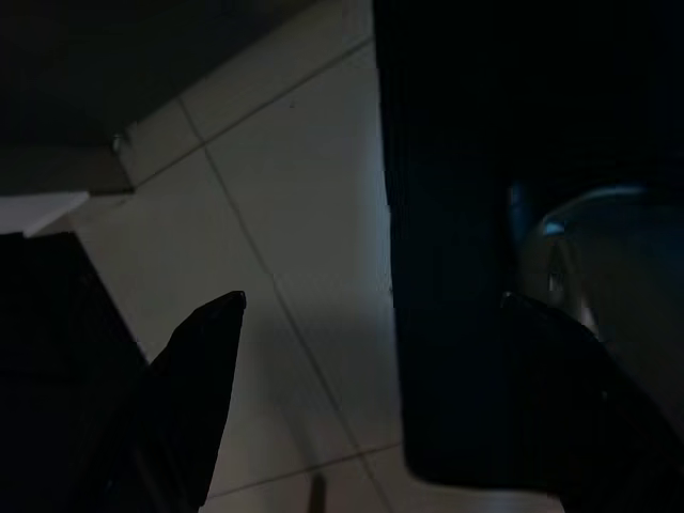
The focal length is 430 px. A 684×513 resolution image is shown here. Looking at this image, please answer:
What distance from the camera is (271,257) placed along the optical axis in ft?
2.25

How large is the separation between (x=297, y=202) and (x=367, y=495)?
548 millimetres

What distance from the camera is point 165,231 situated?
0.72 m

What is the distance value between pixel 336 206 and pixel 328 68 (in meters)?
0.19

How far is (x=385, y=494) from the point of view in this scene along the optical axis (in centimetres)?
77.6

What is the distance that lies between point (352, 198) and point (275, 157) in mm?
131

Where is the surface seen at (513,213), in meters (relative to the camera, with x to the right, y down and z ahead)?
(0.233, -0.062, 0.583)

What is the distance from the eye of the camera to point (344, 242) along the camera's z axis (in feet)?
2.15

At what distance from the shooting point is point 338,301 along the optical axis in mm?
684

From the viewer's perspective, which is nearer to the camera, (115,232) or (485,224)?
(485,224)

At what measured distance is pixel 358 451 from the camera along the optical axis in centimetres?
75.8

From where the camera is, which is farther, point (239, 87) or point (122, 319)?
point (122, 319)

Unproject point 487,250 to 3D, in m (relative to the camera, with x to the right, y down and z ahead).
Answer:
(0.205, -0.011, 0.605)

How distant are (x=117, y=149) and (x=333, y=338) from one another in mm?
472

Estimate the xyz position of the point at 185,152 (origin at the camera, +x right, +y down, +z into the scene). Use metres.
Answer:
(-0.246, -0.167, 0.672)

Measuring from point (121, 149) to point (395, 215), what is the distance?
46.0 centimetres

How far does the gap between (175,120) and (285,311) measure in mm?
347

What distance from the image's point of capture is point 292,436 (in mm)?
775

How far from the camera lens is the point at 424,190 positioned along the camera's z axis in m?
0.60

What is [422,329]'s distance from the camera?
0.66 m
